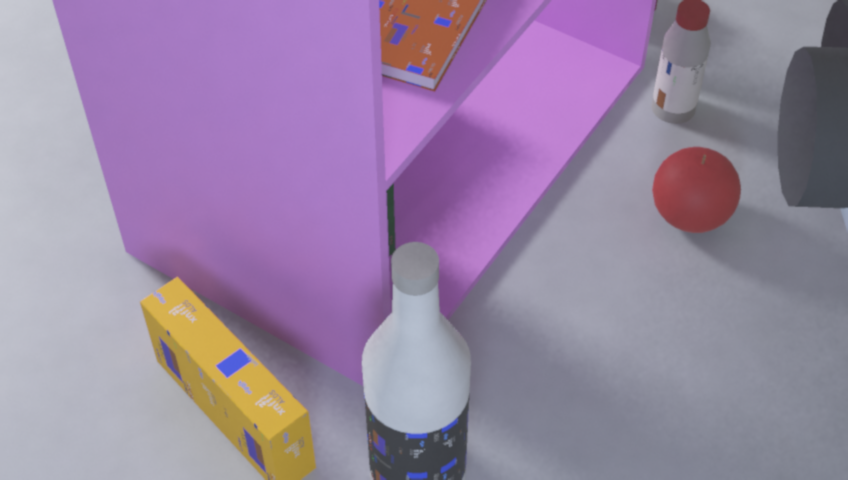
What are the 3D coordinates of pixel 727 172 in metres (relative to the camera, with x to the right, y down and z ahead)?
(0.271, -0.060, 1.197)

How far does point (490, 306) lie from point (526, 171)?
15.5cm

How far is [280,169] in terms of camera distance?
3.179 feet

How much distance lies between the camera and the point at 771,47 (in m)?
1.391

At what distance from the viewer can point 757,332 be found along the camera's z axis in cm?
117.3

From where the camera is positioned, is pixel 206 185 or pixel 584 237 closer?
pixel 206 185

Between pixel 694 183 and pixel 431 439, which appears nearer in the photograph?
pixel 431 439

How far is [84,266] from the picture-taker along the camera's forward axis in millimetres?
1219

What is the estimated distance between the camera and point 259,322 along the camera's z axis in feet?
3.837

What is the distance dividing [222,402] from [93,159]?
359 mm

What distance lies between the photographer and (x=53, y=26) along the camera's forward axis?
141.3 cm

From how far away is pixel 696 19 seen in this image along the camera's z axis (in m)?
1.227

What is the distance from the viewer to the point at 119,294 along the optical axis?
1199 mm

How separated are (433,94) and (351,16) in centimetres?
18.3

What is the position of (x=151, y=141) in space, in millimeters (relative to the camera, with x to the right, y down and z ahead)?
(-214, -77, 1052)

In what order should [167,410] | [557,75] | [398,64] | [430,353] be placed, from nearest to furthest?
[430,353] → [398,64] → [167,410] → [557,75]

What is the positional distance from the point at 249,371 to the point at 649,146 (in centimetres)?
48.4
